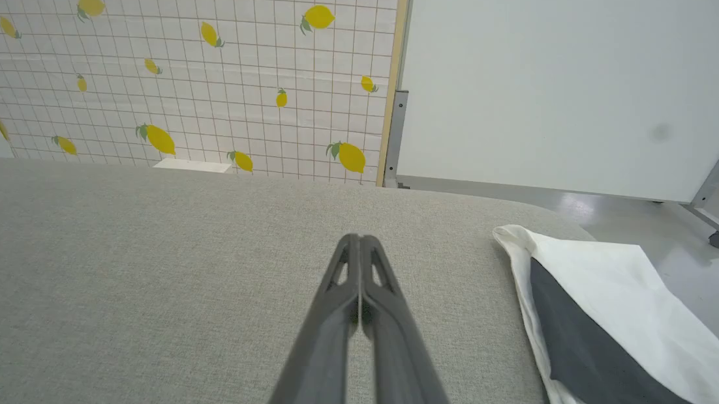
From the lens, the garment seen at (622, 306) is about 26.1cm away.
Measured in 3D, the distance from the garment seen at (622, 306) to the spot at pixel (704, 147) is 126.9cm.
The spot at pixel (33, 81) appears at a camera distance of 89.5cm.
